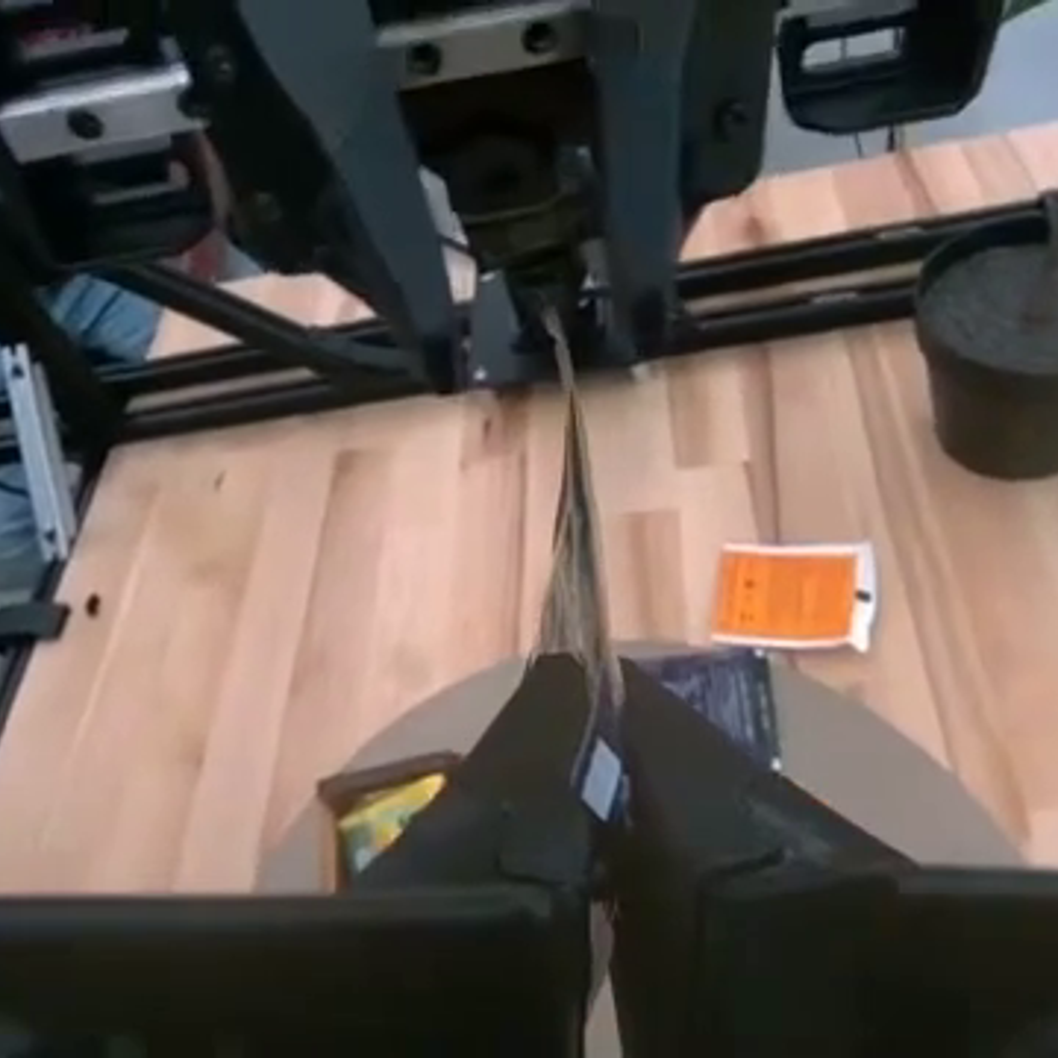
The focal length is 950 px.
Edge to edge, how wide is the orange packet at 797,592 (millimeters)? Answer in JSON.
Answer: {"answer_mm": 81}
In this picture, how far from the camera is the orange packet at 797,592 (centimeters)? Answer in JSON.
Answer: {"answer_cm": 50.6}
